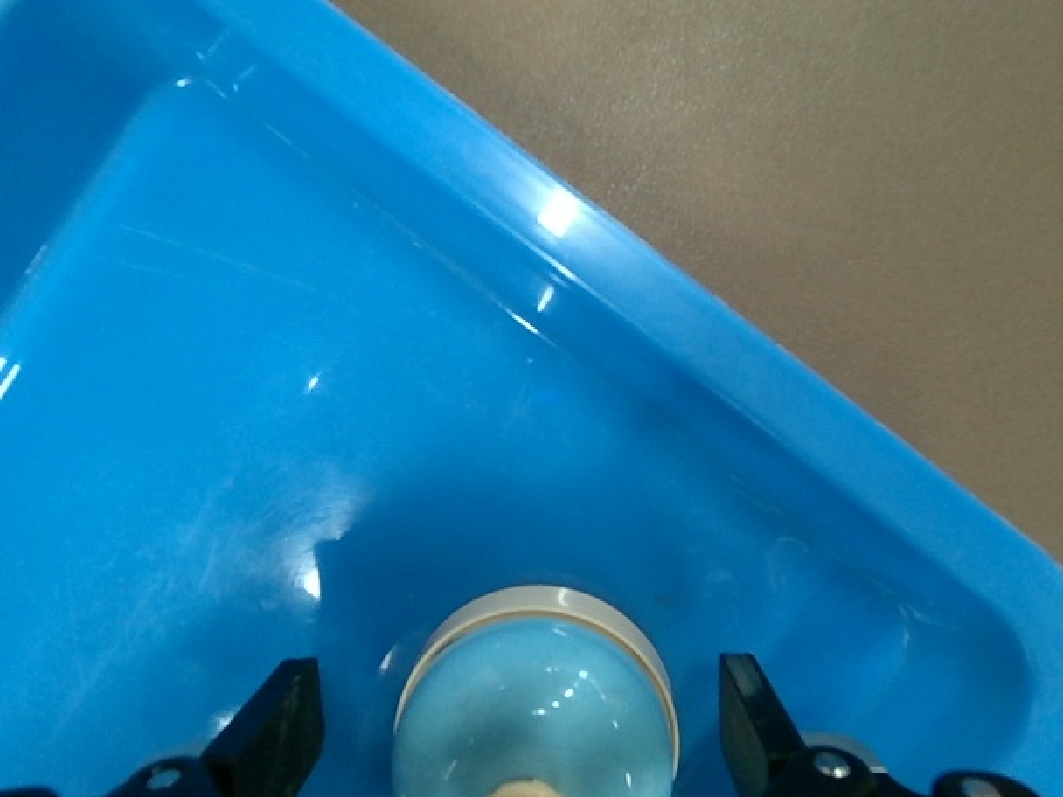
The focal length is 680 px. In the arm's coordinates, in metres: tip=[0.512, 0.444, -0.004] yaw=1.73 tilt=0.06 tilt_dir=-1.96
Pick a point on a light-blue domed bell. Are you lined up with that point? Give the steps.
Light-blue domed bell: pixel (532, 720)
Going straight down, the gripper lands at: (518, 668)
Offset right in the picture ~ 0.007 m
Offset up in the picture ~ 0.004 m
Picture right, in the arm's axes = (cos(yaw), sin(yaw)) = (cos(1.73), sin(1.73)) = (-0.159, 0.987)
Picture up, in the arm's axes = (-sin(yaw), cos(yaw)) = (-0.987, -0.159)
Move = offset right * picture right + offset up * picture up = 0.007 * (-0.159, 0.987) + 0.004 * (-0.987, -0.159) = (-0.005, 0.006) m
Target = tip + move = (0.512, 0.444) + (-0.005, 0.006) = (0.507, 0.450) m
Length of the move = sqrt((-0.005)**2 + 0.006**2) = 0.008 m
Lined up (within 0.02 m)? 0.008 < 0.02, so yes
